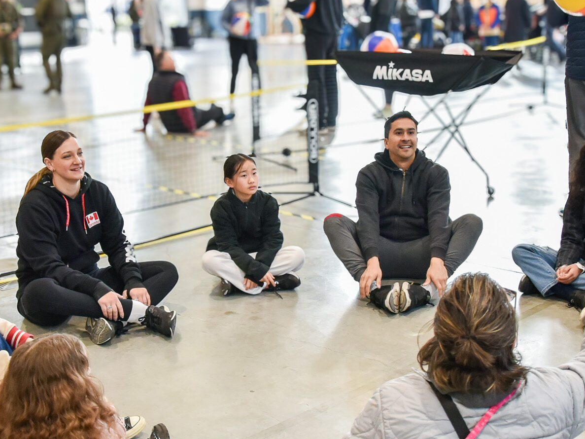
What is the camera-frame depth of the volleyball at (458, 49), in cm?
687.9
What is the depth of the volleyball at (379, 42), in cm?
839.1
